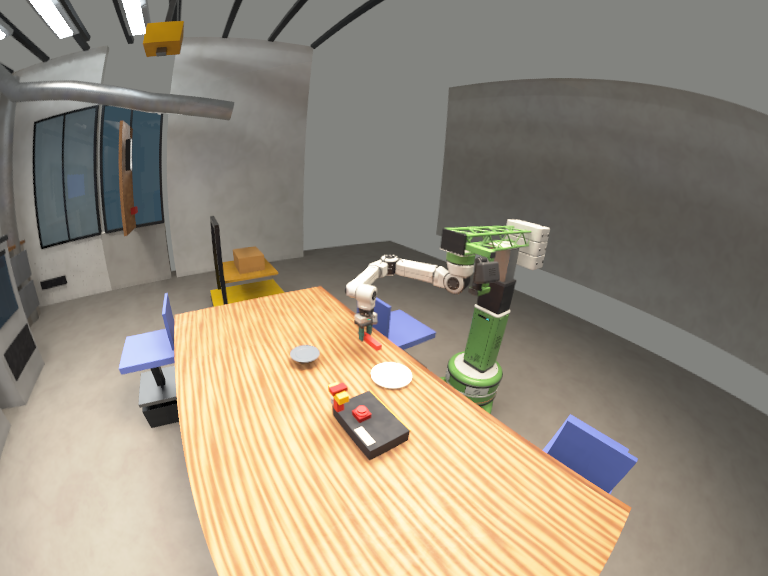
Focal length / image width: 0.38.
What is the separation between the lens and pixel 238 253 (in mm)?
3078

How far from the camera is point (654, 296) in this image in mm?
3964

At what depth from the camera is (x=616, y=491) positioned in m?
1.226

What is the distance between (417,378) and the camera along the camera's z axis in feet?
4.020

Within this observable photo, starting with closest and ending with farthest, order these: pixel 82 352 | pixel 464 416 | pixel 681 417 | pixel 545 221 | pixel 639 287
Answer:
pixel 464 416 < pixel 681 417 < pixel 82 352 < pixel 639 287 < pixel 545 221

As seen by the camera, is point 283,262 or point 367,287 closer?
point 367,287

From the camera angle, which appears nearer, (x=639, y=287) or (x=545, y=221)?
(x=639, y=287)

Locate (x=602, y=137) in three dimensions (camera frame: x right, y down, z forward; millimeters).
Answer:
(4386, -3021, 4188)

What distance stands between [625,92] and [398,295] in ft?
19.894

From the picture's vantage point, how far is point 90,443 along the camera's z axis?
1168 millimetres

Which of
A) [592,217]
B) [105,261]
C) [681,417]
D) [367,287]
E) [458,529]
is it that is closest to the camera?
[458,529]

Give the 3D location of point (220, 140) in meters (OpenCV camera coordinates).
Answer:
(-2.705, -2.441, 3.906)

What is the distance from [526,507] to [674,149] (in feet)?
20.696

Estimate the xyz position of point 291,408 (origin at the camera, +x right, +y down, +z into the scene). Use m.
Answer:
(-0.346, 0.450, 0.996)

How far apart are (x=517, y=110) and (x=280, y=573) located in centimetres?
786.5

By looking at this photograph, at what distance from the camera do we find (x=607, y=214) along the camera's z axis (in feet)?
14.921

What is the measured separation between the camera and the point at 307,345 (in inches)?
52.24

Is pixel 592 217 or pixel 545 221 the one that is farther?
pixel 545 221

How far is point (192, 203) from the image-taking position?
401.1 cm

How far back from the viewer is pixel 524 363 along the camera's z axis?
274.8cm

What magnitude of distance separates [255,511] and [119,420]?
2.000 metres

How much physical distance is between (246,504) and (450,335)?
2.867 metres

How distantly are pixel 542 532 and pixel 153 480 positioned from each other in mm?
2080
